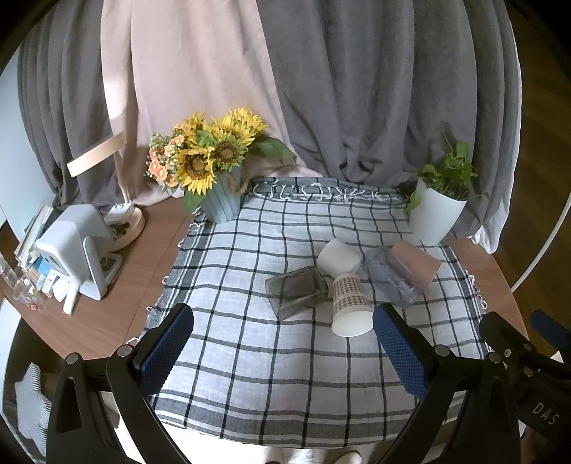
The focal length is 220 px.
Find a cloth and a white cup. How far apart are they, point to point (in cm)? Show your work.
Cloth: pixel (250, 377), depth ≈ 29.0 cm
White cup: pixel (338, 258), depth ≈ 39.4 cm
Gap across the image ≈ 23.5 cm
Depth gap = 39.4 - 29.0 = 10.4 cm
Total distance = sqrt(gap across the image^2 + depth gap^2) = sqrt(23.5^2 + 10.4^2) = 25.7 cm
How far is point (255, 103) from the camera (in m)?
0.462
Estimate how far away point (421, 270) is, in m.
0.359
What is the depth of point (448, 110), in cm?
34.9
